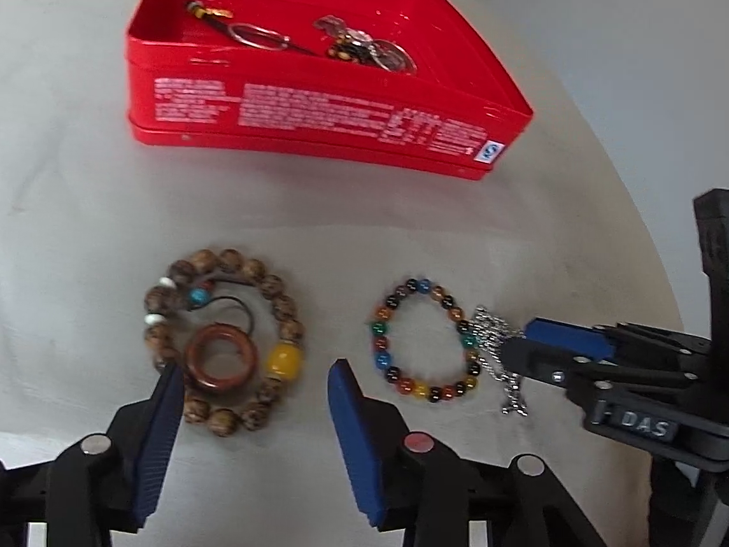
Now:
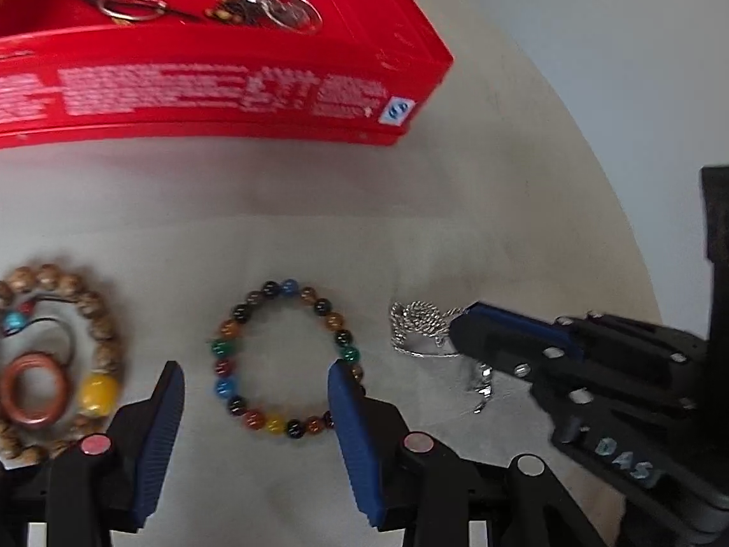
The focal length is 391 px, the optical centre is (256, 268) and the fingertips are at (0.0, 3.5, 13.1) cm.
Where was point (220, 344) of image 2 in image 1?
[378, 325]
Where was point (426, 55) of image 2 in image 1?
[514, 107]
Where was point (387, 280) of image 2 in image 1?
[490, 286]
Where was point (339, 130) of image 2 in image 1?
[444, 163]
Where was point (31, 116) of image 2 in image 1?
[201, 119]
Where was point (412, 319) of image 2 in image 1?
[489, 328]
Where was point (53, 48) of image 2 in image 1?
[245, 62]
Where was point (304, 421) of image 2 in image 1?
[441, 388]
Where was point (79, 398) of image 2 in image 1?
[266, 365]
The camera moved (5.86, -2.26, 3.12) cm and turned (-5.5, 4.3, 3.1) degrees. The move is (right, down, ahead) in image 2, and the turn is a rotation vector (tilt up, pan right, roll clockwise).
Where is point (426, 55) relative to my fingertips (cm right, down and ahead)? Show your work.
In image 1: (514, 107)
Lens distortion: too large to triangulate
Depth by eye ≈ 17.9 cm
Right of the camera ≈ 9.5 cm
Down from the camera ≈ -11.8 cm
Offset = (right, down, depth) − fingertips = (9.5, -11.8, 17.9) − (0.0, 3.5, 13.1) = (9.5, -15.3, 4.8) cm
If I closed now, would that point be between the fingertips? no
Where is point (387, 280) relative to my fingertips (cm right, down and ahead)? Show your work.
In image 1: (490, 286)
Lens distortion: too large to triangulate
Depth by eye ≈ 17.9 cm
Right of the camera ≈ 6.2 cm
Down from the camera ≈ 0.6 cm
Offset = (right, down, depth) − fingertips = (6.2, 0.6, 17.9) − (0.0, 3.5, 13.1) = (6.2, -2.9, 4.8) cm
If I closed now, would that point be between the fingertips? no
